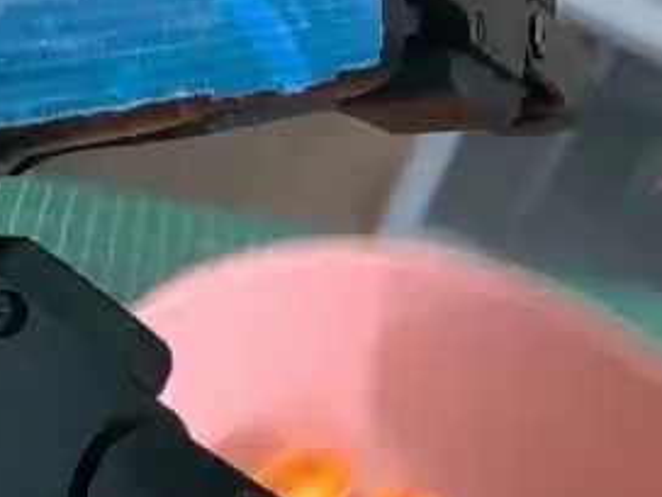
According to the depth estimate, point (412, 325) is 276 millimetres from the camera.
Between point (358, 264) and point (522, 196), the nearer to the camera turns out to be point (358, 264).
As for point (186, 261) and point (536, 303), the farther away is point (186, 261).
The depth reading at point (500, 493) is 282 millimetres.
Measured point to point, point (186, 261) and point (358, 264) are 149 millimetres apart.
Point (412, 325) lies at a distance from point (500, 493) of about 57 millimetres.
